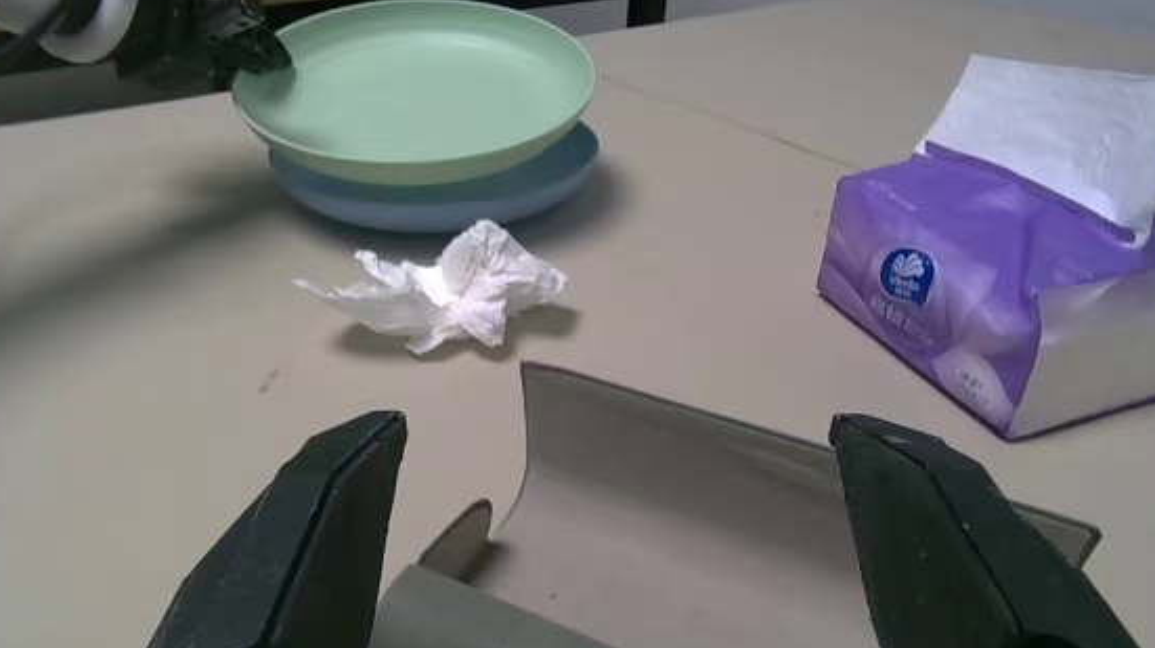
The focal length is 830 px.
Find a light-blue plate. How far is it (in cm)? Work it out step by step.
Pixel: (522, 191)
Edge pixels: (293, 197), (592, 171)
Span in the image = √((592 - 293)² + (197 - 171)²) = 300 px
Physical span ≈ 15.6 cm
Distance from the camera = focal length · physical span / span in the image = 830 · 15.6 / 300 = 43.2 cm
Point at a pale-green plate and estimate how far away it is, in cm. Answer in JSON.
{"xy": [413, 91], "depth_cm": 48.5}
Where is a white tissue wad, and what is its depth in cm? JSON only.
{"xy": [485, 279], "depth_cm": 33.6}
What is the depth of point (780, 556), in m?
0.24
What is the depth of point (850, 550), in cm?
22.5
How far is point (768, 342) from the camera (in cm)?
34.6
